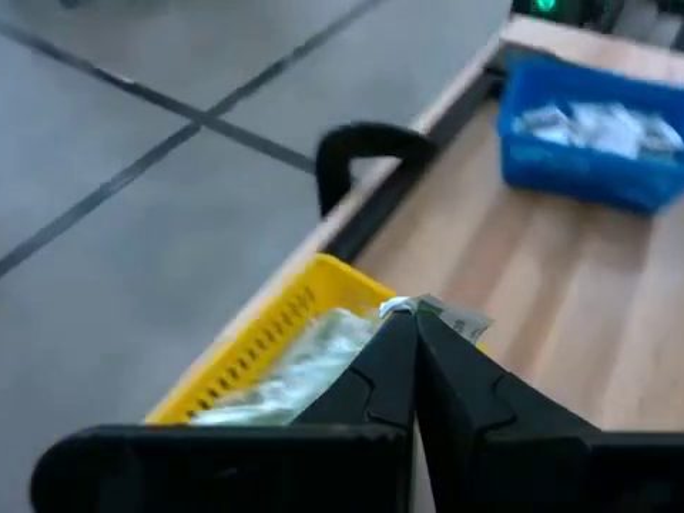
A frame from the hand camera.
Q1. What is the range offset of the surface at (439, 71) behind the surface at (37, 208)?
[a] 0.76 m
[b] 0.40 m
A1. [b] 0.40 m

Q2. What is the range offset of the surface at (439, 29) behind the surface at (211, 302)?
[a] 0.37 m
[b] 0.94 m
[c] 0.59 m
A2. [b] 0.94 m

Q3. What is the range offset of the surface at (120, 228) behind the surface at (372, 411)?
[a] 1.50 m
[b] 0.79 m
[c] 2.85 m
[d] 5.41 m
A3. [a] 1.50 m

